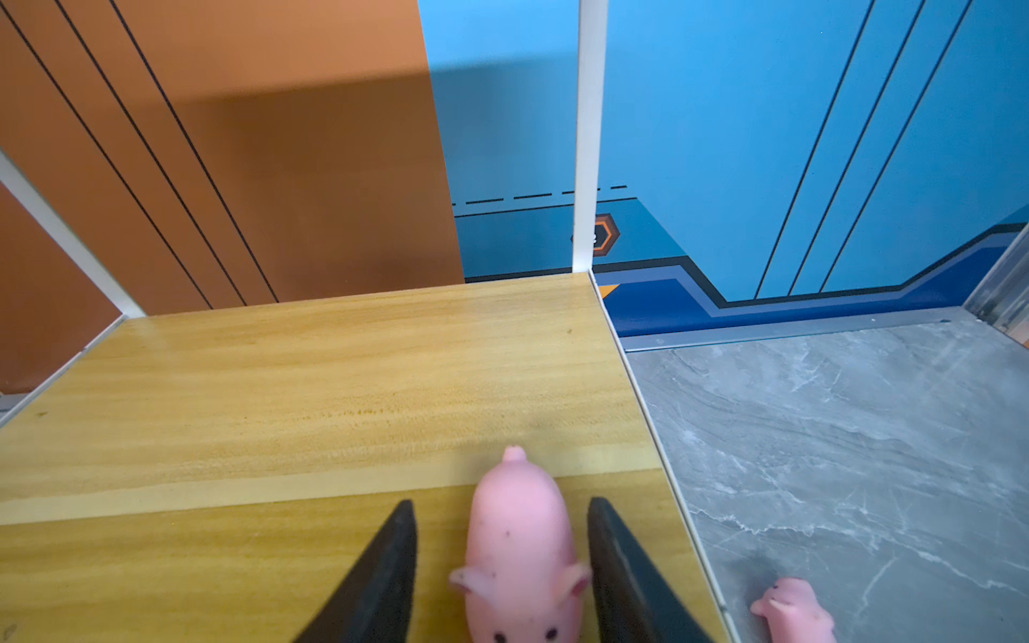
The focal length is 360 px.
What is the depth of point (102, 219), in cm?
32.7
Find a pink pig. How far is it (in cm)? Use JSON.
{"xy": [523, 581], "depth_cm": 8.3}
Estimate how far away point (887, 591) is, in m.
0.22
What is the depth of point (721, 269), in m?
0.39
